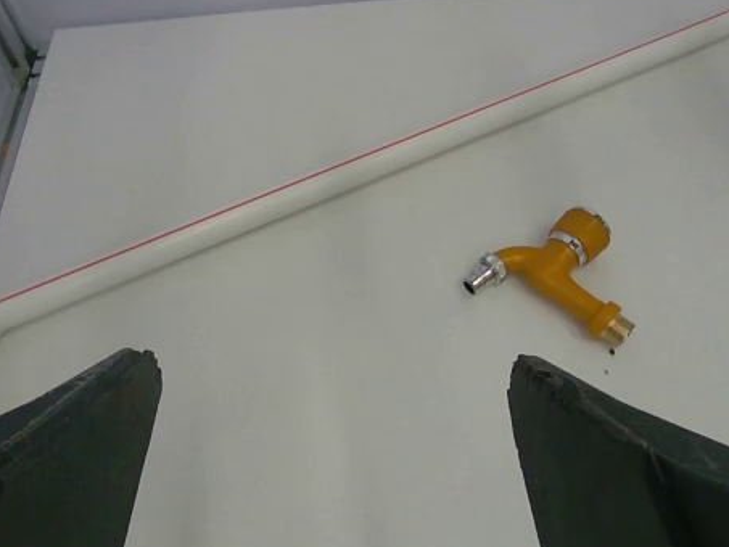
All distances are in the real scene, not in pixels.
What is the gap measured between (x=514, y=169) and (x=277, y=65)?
0.26m

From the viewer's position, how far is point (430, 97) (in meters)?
0.59

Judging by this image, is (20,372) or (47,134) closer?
(20,372)

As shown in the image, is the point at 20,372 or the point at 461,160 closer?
the point at 20,372

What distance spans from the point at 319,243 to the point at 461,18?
32.0 centimetres

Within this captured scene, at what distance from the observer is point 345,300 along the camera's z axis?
0.46 meters

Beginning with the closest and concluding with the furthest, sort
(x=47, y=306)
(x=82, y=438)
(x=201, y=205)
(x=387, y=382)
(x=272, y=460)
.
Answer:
(x=82, y=438) → (x=272, y=460) → (x=387, y=382) → (x=47, y=306) → (x=201, y=205)

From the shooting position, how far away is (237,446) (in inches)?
15.71

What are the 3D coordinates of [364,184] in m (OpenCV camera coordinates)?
(0.000, -0.074, 0.528)

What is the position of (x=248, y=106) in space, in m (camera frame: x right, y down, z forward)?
(-0.108, -0.154, 0.588)

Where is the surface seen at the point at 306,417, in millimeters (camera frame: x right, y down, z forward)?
(-38, 94, 410)

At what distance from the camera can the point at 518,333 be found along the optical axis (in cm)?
44.2

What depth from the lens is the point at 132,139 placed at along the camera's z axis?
1.864 ft

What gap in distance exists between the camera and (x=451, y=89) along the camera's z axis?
592mm

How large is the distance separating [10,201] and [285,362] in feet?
0.96

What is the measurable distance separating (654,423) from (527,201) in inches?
16.92

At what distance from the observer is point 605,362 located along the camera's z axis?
0.43 meters

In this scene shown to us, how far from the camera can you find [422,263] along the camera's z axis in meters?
0.48

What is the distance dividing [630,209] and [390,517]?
306 mm

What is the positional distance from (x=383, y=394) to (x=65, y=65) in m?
0.48

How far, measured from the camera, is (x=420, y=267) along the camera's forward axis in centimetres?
47.7

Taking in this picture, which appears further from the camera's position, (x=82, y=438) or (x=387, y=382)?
(x=387, y=382)

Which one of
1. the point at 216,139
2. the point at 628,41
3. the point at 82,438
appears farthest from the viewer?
the point at 628,41
